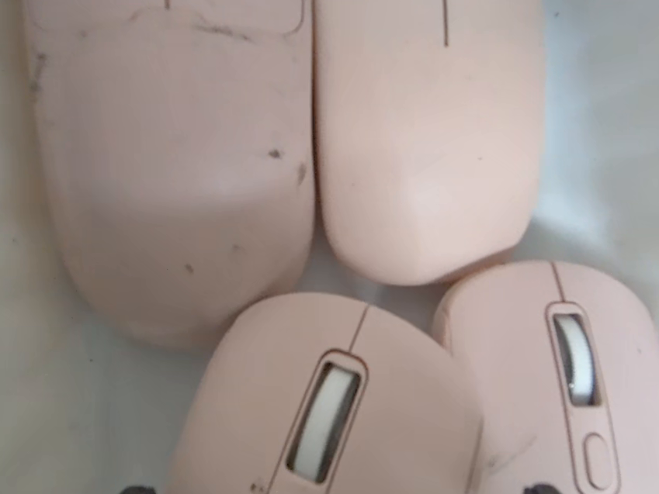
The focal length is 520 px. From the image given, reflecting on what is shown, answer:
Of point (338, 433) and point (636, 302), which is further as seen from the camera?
point (636, 302)

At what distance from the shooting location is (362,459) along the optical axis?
0.299 feet

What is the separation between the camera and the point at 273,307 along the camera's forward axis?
4.13 inches

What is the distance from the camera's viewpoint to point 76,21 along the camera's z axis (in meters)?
0.092

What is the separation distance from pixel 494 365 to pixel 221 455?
0.060 metres

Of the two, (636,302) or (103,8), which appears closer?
(103,8)

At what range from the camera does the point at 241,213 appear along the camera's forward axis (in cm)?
10.1

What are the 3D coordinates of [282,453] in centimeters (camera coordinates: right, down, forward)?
(-0.8, 3.3, 9.2)

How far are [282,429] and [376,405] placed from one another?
0.017 meters

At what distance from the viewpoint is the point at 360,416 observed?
94mm

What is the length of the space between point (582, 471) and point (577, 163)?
0.248 ft

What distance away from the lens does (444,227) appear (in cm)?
12.0

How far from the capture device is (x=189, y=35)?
94 millimetres

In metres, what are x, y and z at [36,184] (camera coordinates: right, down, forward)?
(-0.061, -0.012, 0.108)

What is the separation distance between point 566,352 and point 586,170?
0.171 feet

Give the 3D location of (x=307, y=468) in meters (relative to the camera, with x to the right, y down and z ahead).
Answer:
(-0.004, 0.035, 0.090)

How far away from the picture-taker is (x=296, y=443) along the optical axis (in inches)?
3.61

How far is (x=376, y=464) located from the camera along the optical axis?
9.1 centimetres

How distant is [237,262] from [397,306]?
5.4 centimetres

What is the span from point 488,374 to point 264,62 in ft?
0.253
